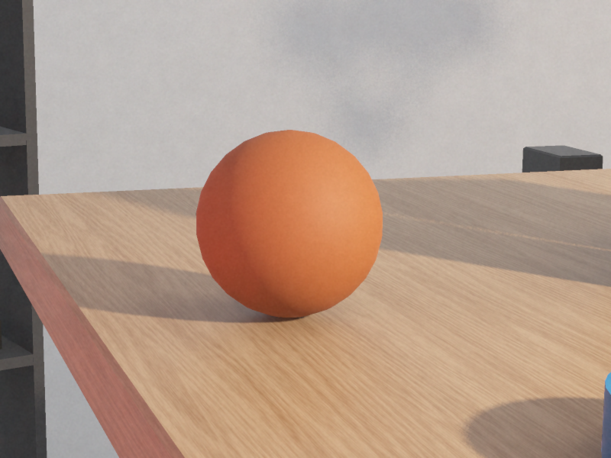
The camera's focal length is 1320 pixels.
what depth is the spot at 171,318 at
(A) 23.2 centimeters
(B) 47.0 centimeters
(B)

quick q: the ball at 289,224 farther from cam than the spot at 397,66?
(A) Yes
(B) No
(B)

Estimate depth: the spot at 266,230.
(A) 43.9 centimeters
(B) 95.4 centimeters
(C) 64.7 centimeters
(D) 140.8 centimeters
(A)

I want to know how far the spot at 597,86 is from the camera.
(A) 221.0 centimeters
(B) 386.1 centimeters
(B)

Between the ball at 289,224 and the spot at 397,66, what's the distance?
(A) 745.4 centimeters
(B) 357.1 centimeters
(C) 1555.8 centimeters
(B)

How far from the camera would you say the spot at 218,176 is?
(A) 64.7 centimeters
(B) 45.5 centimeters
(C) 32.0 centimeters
(B)

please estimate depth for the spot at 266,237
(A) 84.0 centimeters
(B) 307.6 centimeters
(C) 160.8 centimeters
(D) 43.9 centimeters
(D)

